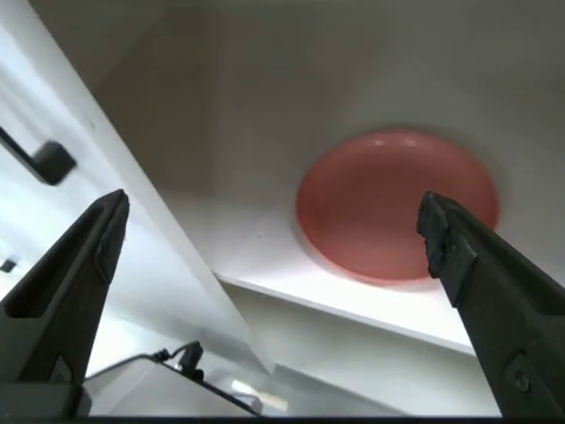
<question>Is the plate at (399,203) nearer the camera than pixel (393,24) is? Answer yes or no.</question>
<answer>yes</answer>
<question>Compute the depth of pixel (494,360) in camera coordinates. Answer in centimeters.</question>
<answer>Pixel (494,360) sits about 9.0 centimeters away.</answer>
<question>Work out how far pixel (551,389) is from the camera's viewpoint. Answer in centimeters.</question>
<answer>Looks like 7.2 centimeters.</answer>
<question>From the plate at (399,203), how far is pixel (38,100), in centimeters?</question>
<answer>I get 27.6 centimeters.</answer>
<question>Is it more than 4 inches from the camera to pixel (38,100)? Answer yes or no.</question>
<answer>yes</answer>
